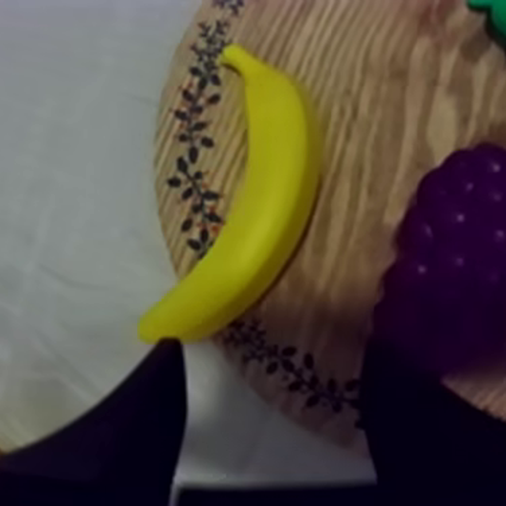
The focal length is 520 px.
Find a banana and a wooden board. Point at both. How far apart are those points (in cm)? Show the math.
Banana: pixel (230, 277), depth ≈ 23.4 cm
Wooden board: pixel (424, 88), depth ≈ 24.9 cm
Difference in the image plane ≈ 13.7 cm
Depth difference = 24.9 - 23.4 = 1.5 cm
Distance = sqrt(difference in the image plane^2 + depth difference^2) = sqrt(13.7^2 + 1.5^2) = 13.8 cm
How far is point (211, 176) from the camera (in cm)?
27.2
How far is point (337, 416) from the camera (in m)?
0.253
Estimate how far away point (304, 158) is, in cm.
23.5
